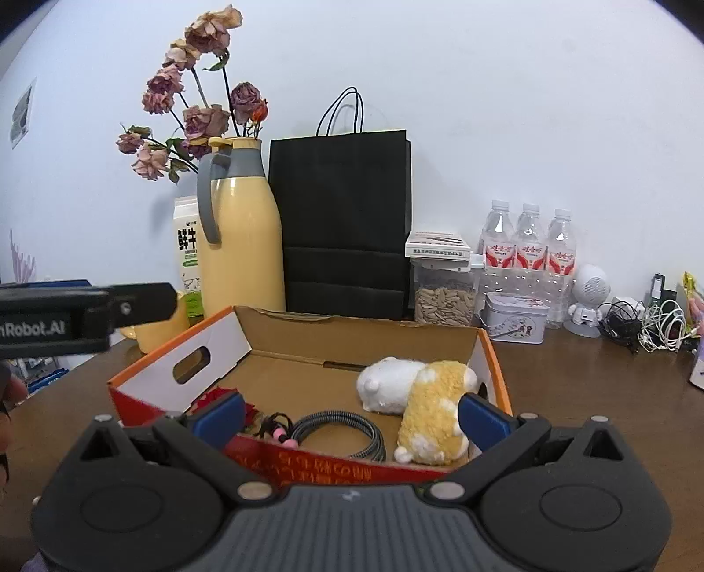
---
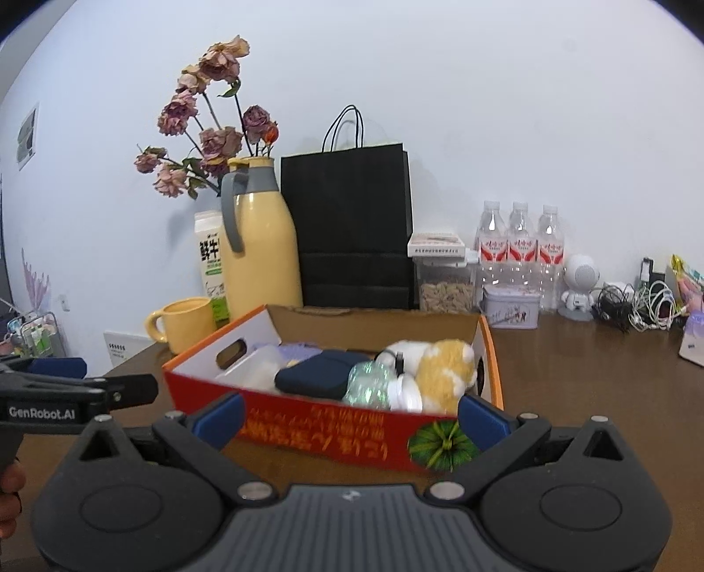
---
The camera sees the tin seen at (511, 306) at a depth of 525 millimetres.
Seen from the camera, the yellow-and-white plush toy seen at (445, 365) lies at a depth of 314 millimetres.
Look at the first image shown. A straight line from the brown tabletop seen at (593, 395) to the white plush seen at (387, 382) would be 280 millimetres long.
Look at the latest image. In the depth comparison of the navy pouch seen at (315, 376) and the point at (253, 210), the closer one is the navy pouch seen at (315, 376).
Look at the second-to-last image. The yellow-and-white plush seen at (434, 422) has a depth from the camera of 236 millimetres.
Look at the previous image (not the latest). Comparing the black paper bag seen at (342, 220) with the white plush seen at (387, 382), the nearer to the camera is the white plush.
